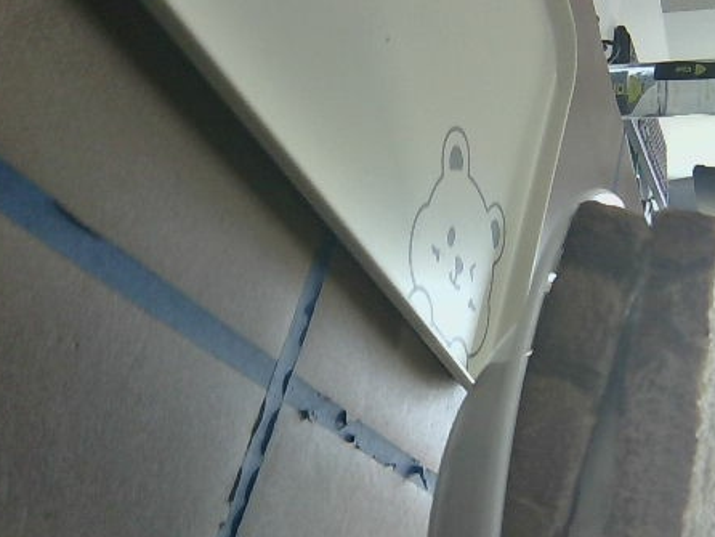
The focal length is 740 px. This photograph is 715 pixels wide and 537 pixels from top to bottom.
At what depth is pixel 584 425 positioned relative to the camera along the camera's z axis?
149 mm

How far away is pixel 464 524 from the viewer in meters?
0.155

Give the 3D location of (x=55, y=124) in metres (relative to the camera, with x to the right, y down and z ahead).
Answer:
(-0.071, -0.034, 0.181)

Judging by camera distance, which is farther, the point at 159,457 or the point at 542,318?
the point at 159,457

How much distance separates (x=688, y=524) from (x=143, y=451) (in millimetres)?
142

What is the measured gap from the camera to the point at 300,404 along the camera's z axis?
0.899 ft

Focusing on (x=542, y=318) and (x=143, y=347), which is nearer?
(x=542, y=318)

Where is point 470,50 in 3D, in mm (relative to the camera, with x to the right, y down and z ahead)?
(59, -113, 381)

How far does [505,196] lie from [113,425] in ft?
0.967

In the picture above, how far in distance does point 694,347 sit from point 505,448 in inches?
1.75

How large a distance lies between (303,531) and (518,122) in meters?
0.280

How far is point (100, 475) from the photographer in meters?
0.199

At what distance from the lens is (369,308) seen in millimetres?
311

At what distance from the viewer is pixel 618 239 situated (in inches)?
6.70

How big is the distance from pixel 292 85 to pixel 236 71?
0.098ft

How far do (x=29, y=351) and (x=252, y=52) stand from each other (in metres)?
0.113

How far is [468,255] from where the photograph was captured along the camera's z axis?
0.396 m

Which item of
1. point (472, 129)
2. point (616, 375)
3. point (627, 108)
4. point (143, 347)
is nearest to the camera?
point (616, 375)

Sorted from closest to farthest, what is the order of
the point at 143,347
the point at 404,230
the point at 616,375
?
the point at 616,375, the point at 143,347, the point at 404,230

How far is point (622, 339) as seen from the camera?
157mm

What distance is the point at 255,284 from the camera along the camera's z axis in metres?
0.248

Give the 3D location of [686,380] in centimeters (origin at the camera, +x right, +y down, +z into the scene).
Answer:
(6.7, 2.3, 14.7)

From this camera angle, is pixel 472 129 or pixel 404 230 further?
pixel 472 129
